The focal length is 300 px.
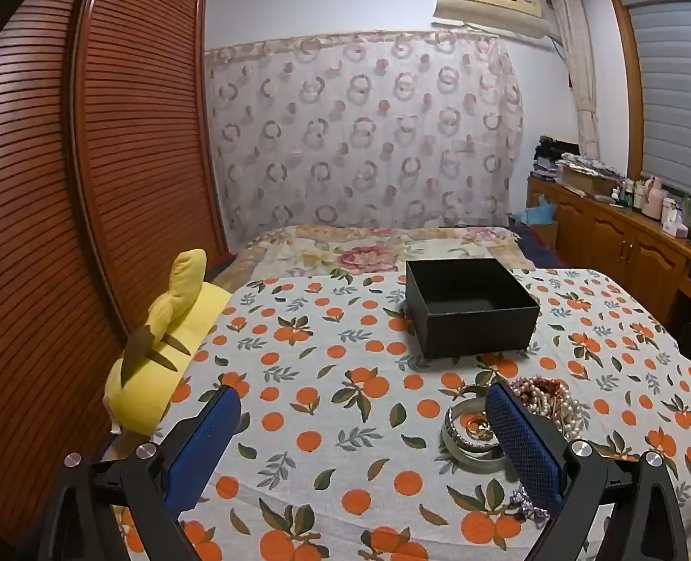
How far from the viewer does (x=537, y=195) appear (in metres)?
1.911

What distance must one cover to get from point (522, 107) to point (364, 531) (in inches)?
100.83

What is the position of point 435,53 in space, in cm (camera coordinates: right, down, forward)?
(60.4, -164.4, 164.9)

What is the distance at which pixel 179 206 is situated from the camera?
97.3cm

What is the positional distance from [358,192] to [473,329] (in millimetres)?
2002

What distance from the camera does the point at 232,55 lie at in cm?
167.6

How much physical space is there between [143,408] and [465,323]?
491 mm

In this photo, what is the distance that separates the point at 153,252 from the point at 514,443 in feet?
3.308

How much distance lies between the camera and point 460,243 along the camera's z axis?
4.415 ft

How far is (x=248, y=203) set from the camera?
7.220ft

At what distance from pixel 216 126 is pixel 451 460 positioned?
7.935 feet

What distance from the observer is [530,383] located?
0.222 m

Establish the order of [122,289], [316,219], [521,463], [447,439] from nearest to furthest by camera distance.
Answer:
1. [521,463]
2. [447,439]
3. [122,289]
4. [316,219]

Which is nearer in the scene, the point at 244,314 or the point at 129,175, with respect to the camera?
the point at 244,314

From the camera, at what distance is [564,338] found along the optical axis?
298 mm

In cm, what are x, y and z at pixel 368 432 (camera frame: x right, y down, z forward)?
(1.8, 12.6, 22.8)

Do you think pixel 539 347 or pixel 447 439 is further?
pixel 539 347

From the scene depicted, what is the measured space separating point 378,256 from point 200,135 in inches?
37.32

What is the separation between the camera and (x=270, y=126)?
6.375 ft

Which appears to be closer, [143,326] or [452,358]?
[452,358]

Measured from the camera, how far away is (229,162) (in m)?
2.056

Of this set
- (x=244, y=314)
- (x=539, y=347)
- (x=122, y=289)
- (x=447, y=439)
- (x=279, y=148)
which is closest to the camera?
(x=447, y=439)

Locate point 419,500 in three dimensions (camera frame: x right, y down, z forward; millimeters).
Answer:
(50, 155, 168)
